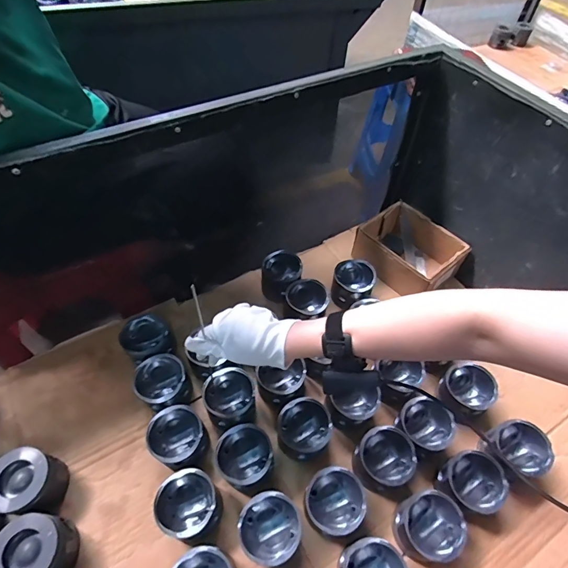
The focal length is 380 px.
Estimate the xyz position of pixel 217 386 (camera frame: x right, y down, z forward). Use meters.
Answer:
(-0.114, 0.176, 0.655)

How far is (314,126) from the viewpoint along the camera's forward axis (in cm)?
74.3

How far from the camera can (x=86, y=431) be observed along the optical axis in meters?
0.662

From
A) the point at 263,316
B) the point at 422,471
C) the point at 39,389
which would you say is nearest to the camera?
the point at 263,316

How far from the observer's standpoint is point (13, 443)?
0.646 metres

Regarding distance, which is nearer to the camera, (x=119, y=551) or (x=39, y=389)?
(x=119, y=551)

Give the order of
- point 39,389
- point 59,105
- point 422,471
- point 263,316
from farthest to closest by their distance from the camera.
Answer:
point 39,389 > point 422,471 > point 59,105 > point 263,316

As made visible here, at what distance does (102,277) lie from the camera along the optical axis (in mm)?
774

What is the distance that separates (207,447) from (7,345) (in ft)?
1.393

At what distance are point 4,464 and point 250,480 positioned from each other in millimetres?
354

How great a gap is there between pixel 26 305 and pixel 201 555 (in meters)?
0.525

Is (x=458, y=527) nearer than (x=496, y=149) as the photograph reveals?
Yes

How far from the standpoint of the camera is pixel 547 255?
0.682 meters

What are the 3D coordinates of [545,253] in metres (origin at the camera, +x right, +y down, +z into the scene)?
(0.469, -0.055, 0.680)

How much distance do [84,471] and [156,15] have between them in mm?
854

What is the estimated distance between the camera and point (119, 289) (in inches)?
31.90

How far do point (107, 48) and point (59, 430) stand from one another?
2.493 feet

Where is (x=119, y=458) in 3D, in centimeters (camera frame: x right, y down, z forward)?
(-27.3, 29.0, 63.8)

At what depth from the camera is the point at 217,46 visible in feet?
2.677

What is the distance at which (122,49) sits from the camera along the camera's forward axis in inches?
31.91

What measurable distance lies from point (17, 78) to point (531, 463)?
90.1 cm

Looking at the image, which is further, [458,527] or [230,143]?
[230,143]

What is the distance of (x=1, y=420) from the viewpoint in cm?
66.4
